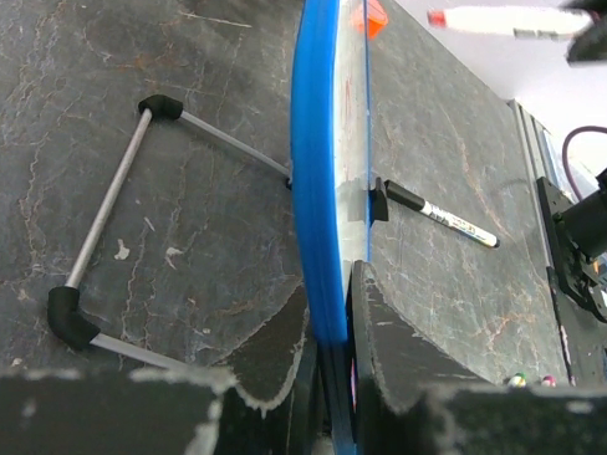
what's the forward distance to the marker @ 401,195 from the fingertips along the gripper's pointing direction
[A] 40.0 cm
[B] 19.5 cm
[B]

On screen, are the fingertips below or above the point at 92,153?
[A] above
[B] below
[B]

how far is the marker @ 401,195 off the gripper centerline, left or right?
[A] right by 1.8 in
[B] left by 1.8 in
[A]

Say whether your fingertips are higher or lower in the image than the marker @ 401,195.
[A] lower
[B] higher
[A]

